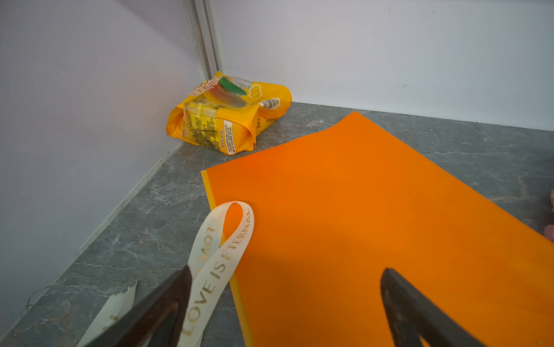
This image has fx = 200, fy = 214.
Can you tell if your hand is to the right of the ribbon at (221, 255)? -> Yes
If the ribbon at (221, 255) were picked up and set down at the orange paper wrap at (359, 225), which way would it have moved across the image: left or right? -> right
